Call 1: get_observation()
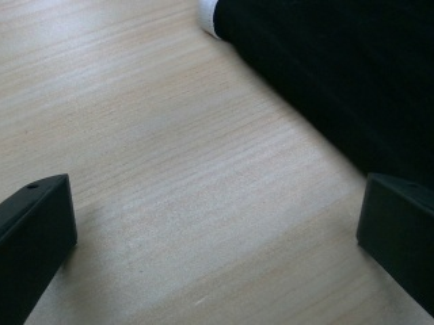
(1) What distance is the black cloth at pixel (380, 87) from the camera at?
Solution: approx. 13.3 cm
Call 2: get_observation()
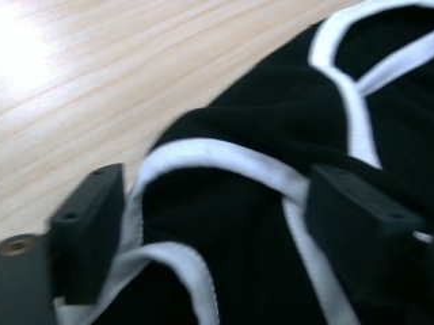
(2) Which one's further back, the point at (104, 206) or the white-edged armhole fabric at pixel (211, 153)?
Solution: the white-edged armhole fabric at pixel (211, 153)
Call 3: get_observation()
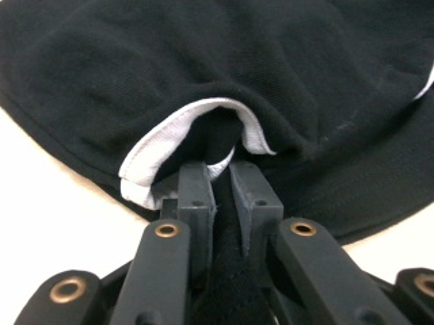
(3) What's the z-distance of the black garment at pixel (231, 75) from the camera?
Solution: approx. 13.0 cm
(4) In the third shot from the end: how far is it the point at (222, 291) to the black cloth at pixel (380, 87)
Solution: approx. 10.8 cm
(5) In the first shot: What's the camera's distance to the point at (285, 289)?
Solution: approx. 9.4 cm
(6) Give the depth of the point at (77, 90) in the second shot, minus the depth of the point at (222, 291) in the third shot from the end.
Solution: 4.1 cm
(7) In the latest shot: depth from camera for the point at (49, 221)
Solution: approx. 11.0 cm
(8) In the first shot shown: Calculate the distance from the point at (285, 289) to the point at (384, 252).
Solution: approx. 3.1 cm
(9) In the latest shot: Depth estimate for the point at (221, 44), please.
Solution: approx. 13.9 cm
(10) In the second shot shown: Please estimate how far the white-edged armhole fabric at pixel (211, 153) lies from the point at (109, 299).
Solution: approx. 5.4 cm
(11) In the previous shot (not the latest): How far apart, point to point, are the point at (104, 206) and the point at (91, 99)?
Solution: approx. 7.8 cm
